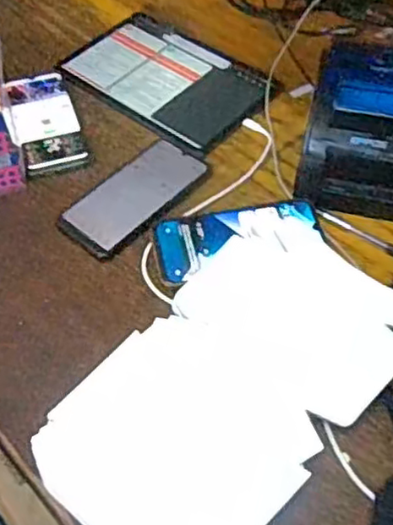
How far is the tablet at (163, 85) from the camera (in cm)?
84.5
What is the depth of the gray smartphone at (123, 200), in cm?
72.0
